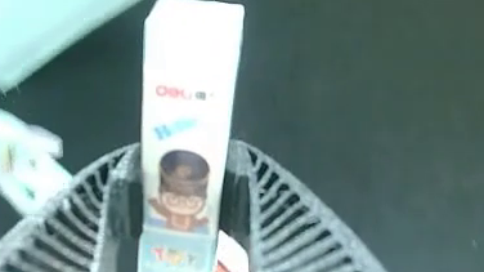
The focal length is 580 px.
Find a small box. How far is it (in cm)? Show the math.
Location: (192, 93)
Edge pixels: (141, 141), (227, 151)
Span in the image = √((227 − 141)² + (151 − 141)²) = 87 px
Actual span ≈ 1.8 cm
Depth = focal length × actual span / span in the image = 580 × 1.8 / 87 = 12.0 cm
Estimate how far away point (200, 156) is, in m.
0.12
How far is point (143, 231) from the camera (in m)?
0.13
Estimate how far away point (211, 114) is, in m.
0.12
